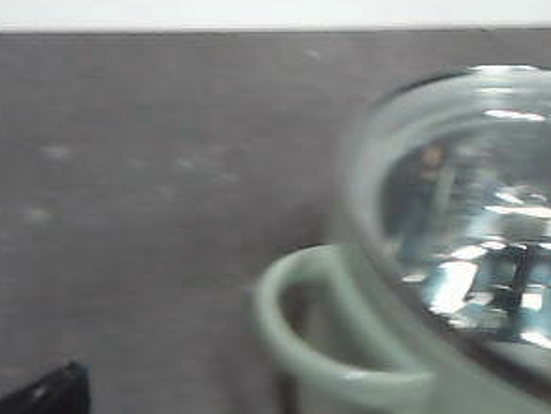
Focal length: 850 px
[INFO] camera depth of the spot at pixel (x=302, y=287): 30.8 cm
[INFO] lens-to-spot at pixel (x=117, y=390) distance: 40.6 cm
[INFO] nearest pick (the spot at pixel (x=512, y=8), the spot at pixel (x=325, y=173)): the spot at pixel (x=325, y=173)
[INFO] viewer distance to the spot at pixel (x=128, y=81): 66.6 cm
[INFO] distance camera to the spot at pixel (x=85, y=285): 46.5 cm
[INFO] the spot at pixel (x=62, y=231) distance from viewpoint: 50.3 cm
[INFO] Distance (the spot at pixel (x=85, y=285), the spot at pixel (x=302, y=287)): 19.2 cm
